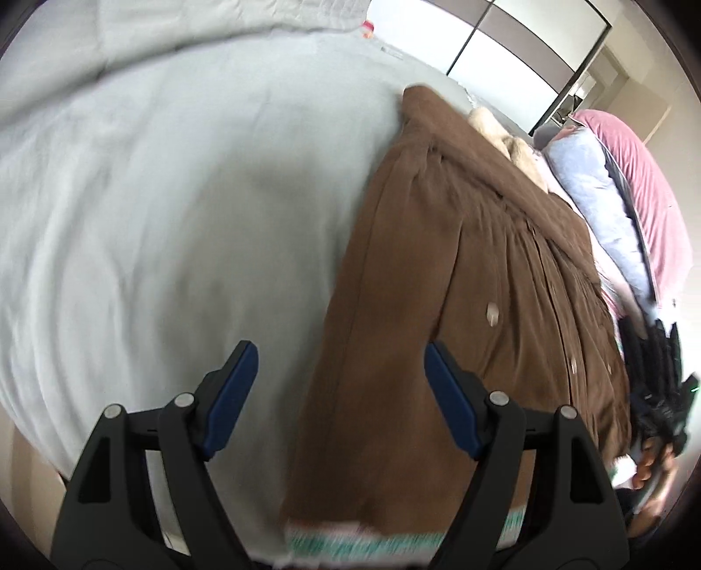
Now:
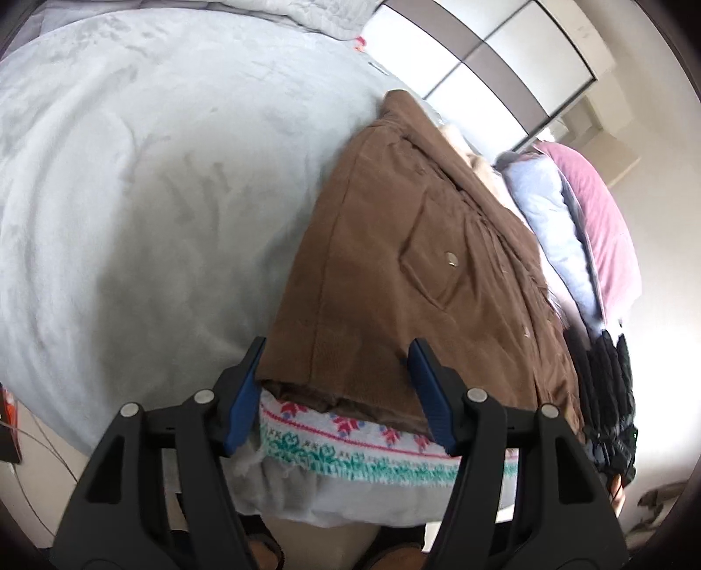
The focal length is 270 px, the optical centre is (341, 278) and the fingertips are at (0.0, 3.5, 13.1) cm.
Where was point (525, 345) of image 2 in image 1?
[569, 385]
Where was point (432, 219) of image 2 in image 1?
[471, 271]
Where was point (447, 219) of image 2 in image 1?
[488, 255]
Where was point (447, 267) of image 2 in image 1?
[486, 330]
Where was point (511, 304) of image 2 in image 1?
[558, 337]
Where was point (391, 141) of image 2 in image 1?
[415, 172]
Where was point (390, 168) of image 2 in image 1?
[416, 219]
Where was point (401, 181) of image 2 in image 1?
[430, 234]
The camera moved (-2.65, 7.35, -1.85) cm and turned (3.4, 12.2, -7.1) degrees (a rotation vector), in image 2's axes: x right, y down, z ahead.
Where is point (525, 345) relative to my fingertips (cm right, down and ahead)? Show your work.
Same point in image 1: (569, 385)
Lens distortion: too large to triangulate
Estimated depth ~ 22.7 cm
Right of the camera ~ 19.2 cm
Down from the camera ~ 7.1 cm
Offset = (right, down, depth) - fingertips = (19.2, 7.1, 22.7) - (0.0, 3.5, 13.1) = (19.2, 3.6, 9.6) cm
Between the fingers? no
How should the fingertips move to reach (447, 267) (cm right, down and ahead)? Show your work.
Same point in image 1: (486, 330)
Lens distortion: too large to triangulate
Estimated depth ~ 20.9 cm
Right of the camera ~ 8.7 cm
Down from the camera ~ -0.9 cm
Offset = (right, down, depth) - fingertips = (8.7, -0.9, 20.9) - (0.0, 3.5, 13.1) = (8.7, -4.4, 7.8) cm
Between the fingers? no
